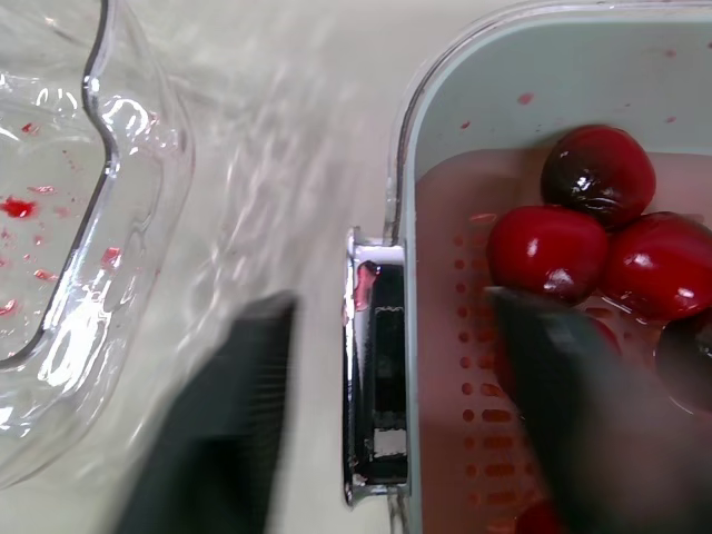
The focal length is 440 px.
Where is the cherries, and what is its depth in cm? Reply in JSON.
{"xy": [556, 250], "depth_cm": 11.5}
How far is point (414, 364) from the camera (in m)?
0.08
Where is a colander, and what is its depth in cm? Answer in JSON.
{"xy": [468, 378], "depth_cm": 12.5}
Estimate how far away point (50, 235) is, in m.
0.15
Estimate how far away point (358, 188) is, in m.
0.16
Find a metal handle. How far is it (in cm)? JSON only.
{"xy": [373, 389], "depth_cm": 8.1}
